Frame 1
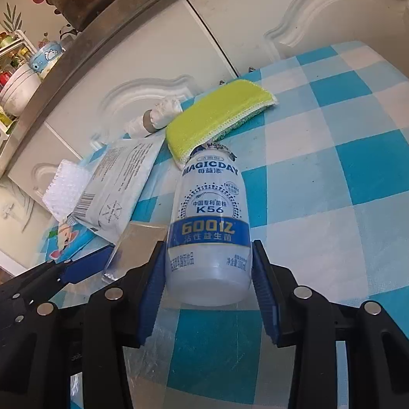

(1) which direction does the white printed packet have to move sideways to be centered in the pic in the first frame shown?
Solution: Right
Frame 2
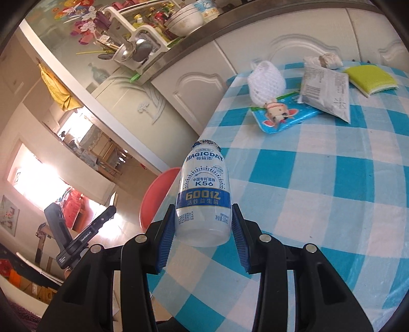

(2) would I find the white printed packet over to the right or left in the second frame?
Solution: Right
